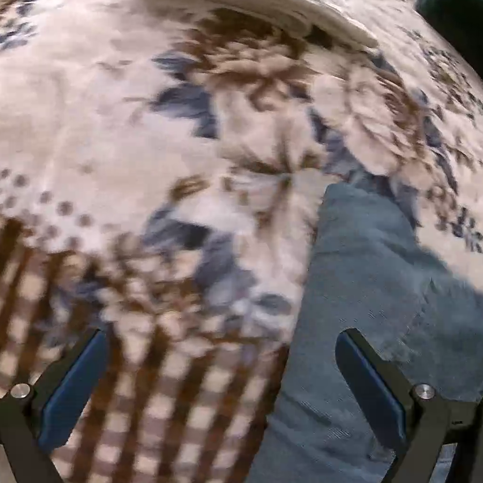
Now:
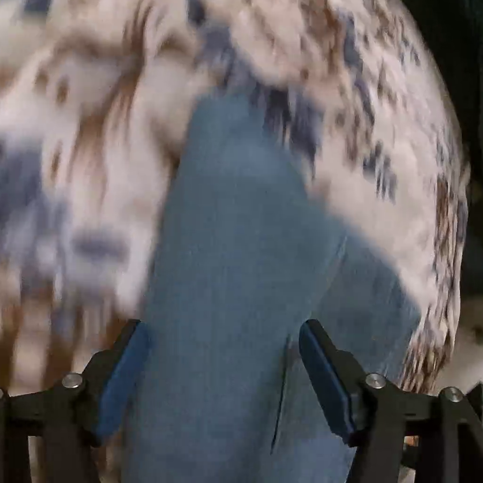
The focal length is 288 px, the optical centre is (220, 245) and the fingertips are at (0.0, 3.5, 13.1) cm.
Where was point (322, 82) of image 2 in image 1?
[413, 164]
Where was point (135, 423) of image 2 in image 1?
[274, 421]
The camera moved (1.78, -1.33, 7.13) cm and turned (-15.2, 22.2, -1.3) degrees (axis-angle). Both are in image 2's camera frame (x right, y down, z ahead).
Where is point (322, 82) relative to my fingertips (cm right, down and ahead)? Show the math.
Same point in image 1: (413, 164)
Lens distortion: too large to triangulate
Estimated depth ≈ 20.3 cm
Right of the camera ≈ 8.6 cm
Down from the camera ≈ -13.7 cm
From the fingertips = (right, down, depth) - fingertips = (8.6, -13.7, 20.3) - (0.0, 3.5, 13.1) = (8.6, -17.2, 7.2) cm
Between the fingers? no
